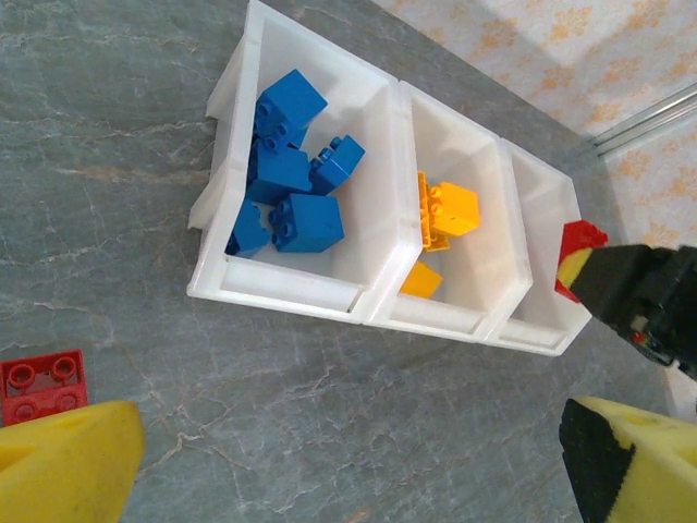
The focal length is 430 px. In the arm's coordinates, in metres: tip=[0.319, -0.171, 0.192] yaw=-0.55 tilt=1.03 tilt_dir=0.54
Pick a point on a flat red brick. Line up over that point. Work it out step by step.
Flat red brick: at (43, 385)
Spot straight below the gripper: (149, 438)
Error right in the picture ≈ -0.054 m
Error up in the picture ≈ 0.021 m
Picture right, in the arm's axes = (cos(yaw), sin(yaw)) = (cos(-0.55), sin(-0.55)) = (0.853, -0.523)
Picture up, in the arm's axes = (-sin(yaw), cos(yaw)) = (0.523, 0.853)
Move = error right · picture right + error up · picture up = -0.054 · (0.853, -0.523) + 0.021 · (0.523, 0.853) = (-0.035, 0.046) m
Target = tip + move = (0.319, -0.171) + (-0.035, 0.046) = (0.284, -0.125) m
Distance to move = √((-0.035)² + 0.046²) = 0.058 m
Already lined up (within 0.02 m)? 0.058 ≥ 0.02, so no
